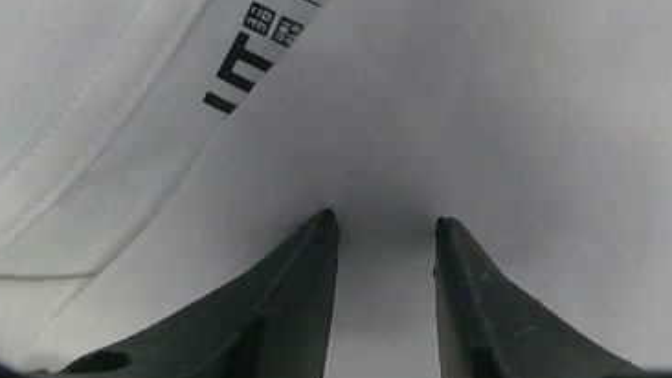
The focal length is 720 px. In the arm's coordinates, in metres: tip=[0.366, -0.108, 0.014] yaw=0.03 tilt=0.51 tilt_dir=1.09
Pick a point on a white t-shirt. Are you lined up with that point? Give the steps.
White t-shirt: at (665, 35)
Where the gripper would land: (380, 231)
Gap right in the image ≈ 0.059 m
Gap up in the image ≈ 0.038 m
Image right, in the arm's axes = (cos(yaw), sin(yaw)) = (cos(0.03), sin(0.03)) = (1.000, 0.030)
Image up, in the arm's axes = (-sin(yaw), cos(yaw)) = (-0.030, 1.000)
Move = gap right * image right + gap up * image up = 0.059 * (1.000, 0.030) + 0.038 * (-0.030, 1.000) = (0.058, 0.040) m
New position = tip + move = (0.366, -0.108) + (0.058, 0.040) = (0.424, -0.068) m
Distance to move = sqrt(0.058^2 + 0.040^2) = 0.070 m
Lined up (within 0.02 m)? 0.070 >= 0.02, so no
